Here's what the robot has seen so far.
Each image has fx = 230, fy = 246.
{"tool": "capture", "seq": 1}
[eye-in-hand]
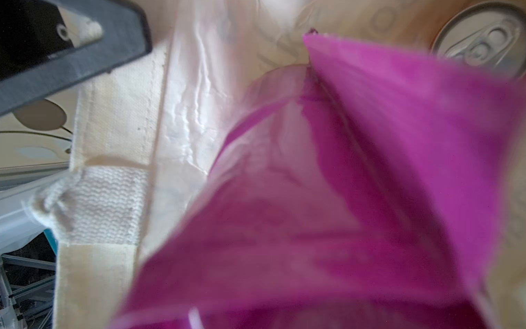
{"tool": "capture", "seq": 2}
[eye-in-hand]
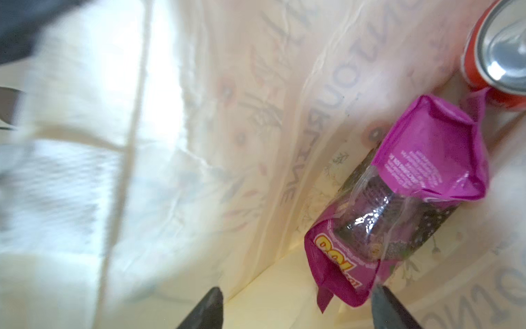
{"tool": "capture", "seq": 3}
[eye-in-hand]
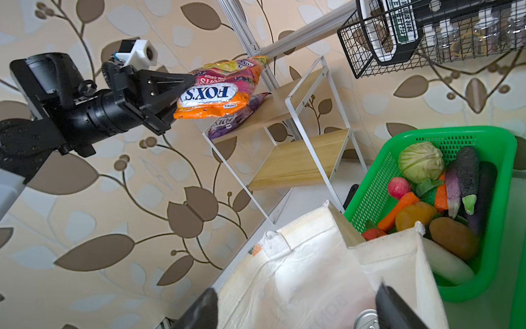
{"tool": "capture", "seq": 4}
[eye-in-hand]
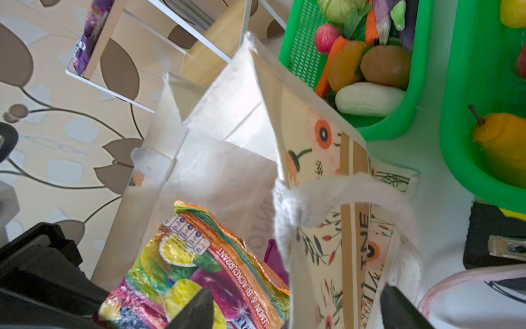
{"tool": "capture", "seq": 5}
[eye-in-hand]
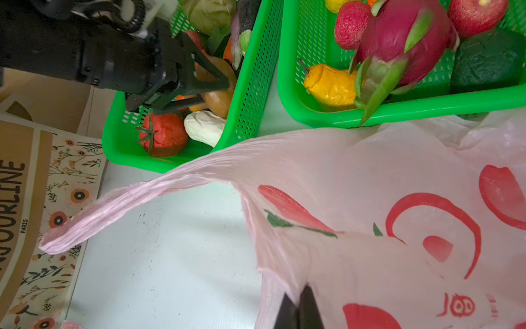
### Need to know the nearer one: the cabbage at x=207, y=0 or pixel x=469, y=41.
pixel x=469, y=41

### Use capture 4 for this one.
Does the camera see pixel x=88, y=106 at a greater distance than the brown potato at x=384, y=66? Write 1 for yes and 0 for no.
1

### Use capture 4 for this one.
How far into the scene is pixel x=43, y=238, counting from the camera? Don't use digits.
twenty-two centimetres

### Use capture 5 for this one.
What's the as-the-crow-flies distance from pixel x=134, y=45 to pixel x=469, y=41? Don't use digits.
thirty-three centimetres

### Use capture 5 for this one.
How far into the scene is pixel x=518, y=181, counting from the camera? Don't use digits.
eighteen centimetres

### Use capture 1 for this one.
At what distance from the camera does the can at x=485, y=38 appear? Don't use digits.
twelve centimetres

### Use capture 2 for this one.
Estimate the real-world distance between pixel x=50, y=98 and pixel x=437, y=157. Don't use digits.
eighteen centimetres

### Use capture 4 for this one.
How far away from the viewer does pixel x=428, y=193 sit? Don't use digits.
twenty-seven centimetres

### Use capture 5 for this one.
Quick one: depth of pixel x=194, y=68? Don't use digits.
twenty-nine centimetres

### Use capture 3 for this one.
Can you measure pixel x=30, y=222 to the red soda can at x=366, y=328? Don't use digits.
seventy-two centimetres

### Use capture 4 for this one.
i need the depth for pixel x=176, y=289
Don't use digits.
eighteen centimetres

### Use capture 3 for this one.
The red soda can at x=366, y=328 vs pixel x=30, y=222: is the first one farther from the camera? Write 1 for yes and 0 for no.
0

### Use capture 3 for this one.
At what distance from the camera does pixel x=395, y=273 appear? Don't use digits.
twenty-one centimetres

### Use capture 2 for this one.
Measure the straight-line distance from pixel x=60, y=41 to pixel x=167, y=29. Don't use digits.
three centimetres

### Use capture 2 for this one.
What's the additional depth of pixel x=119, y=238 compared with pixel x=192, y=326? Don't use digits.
three centimetres

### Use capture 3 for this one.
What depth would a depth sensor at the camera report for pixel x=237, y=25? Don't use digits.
seventy-eight centimetres

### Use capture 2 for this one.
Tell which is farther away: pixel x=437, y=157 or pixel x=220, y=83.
pixel x=437, y=157

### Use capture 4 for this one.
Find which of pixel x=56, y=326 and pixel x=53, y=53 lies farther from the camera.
pixel x=53, y=53

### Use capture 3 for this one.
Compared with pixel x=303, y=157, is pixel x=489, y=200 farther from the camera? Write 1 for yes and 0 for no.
0

